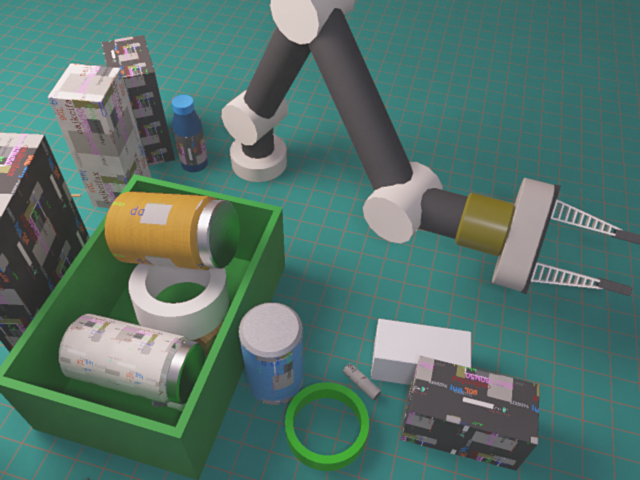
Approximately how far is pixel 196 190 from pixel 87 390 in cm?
27.1

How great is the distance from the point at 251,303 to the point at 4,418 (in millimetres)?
309

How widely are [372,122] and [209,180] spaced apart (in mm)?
350

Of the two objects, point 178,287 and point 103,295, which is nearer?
point 103,295

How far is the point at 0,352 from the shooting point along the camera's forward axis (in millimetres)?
726

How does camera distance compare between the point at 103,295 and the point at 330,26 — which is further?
the point at 103,295

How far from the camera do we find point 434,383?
62.3 cm

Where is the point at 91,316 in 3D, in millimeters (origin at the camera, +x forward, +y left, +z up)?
(660, 255, -86)

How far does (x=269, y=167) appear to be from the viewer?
0.899m

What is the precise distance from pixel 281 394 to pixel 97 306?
10.04 inches

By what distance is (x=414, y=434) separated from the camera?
64.4cm

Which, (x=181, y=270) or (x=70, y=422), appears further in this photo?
(x=181, y=270)

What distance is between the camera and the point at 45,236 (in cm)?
67.5

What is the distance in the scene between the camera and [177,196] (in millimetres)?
665

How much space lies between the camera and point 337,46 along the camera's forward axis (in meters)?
0.652

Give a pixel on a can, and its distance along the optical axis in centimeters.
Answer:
[272, 352], 59.7 centimeters

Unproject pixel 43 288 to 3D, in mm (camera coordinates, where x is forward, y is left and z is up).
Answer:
(676, 317, -56)

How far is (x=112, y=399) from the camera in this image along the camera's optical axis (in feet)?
2.253
